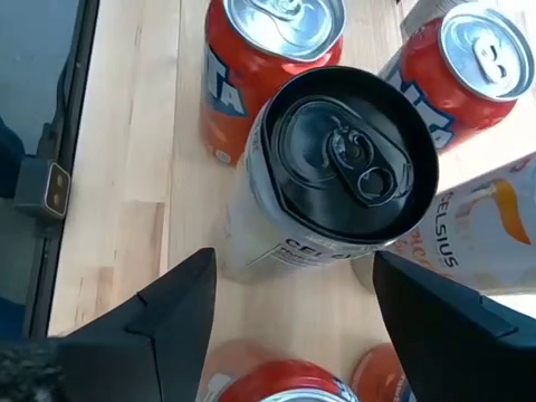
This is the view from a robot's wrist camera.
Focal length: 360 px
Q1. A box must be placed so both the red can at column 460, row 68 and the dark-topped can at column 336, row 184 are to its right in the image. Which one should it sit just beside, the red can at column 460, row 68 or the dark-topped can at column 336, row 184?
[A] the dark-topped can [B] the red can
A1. A

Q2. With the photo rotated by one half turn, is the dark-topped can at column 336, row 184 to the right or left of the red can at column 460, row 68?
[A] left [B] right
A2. B

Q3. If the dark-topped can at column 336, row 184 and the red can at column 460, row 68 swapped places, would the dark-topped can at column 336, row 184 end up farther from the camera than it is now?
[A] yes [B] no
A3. A

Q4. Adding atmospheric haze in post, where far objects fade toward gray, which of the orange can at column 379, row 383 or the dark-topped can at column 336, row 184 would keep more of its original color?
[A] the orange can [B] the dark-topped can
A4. B

